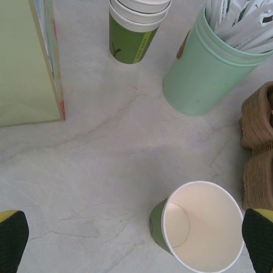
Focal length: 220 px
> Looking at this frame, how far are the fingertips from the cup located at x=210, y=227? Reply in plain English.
It measures 22.2 cm.
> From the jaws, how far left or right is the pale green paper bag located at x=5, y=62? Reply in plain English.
Looks like 12.1 cm left.
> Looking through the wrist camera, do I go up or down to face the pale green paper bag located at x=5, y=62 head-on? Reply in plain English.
I'd say up.
